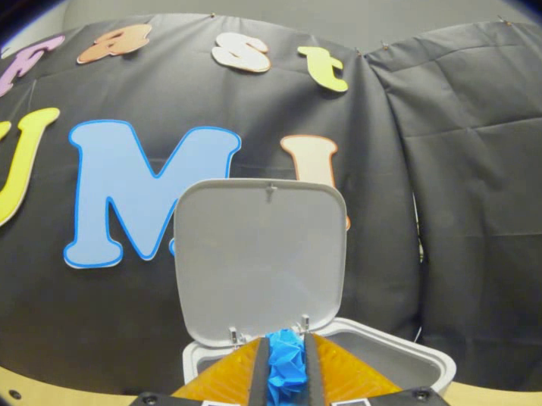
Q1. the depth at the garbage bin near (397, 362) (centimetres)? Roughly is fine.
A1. About 19 centimetres.

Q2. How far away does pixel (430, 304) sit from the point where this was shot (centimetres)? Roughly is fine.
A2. About 66 centimetres.

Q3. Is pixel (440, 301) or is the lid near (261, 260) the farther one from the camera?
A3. Pixel (440, 301).

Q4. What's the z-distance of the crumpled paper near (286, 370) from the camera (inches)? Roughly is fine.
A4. About 4 inches.

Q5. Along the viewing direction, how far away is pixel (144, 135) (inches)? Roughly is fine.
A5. About 20 inches.

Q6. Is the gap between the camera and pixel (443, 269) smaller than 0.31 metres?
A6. No.

